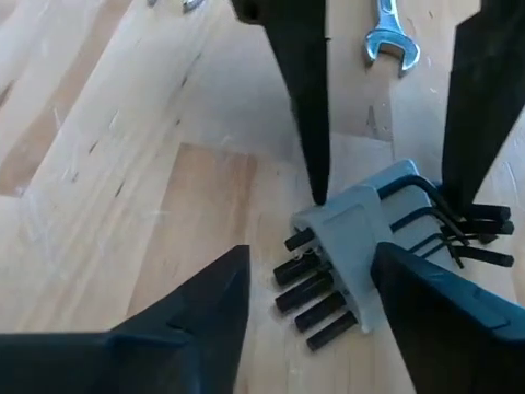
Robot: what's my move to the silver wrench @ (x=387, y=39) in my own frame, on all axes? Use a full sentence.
The move that takes the tool tip to the silver wrench @ (x=387, y=39), in its own frame, is 0.041 m to the right, 0.068 m up and 0.093 m forward.

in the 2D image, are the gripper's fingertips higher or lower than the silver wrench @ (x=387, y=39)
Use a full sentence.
The gripper's fingertips are lower in the 2D image.

